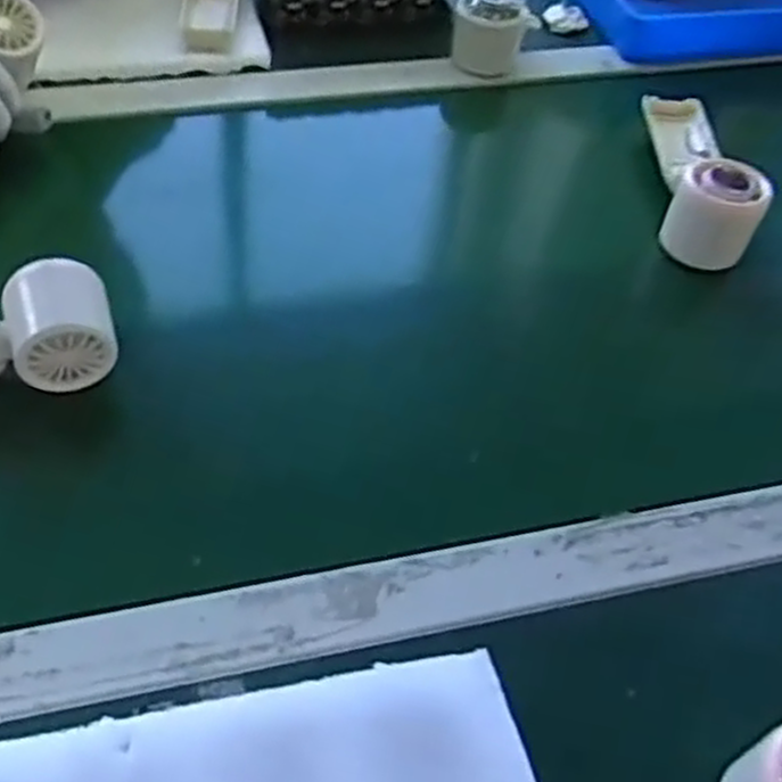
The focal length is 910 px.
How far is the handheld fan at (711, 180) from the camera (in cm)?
64.9
